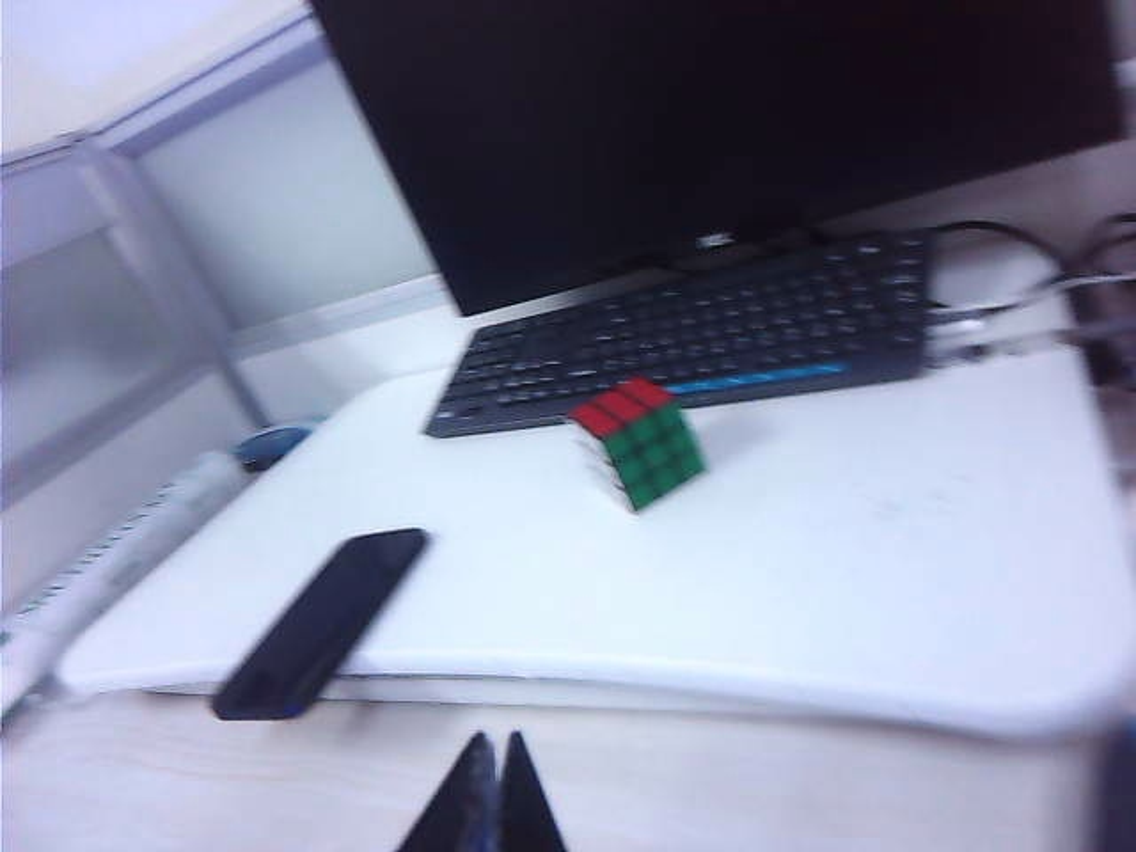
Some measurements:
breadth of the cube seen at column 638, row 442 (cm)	5.6
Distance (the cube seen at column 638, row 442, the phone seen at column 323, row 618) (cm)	23.3
